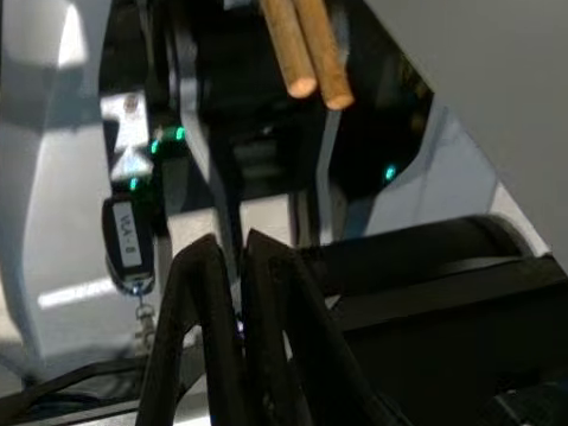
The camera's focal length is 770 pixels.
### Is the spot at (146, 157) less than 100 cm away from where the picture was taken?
yes

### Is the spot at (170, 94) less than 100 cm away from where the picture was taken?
yes

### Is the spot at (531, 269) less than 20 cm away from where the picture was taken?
no

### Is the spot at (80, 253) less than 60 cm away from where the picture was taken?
no

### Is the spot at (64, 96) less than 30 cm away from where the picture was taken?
no

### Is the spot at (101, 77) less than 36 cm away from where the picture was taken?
no

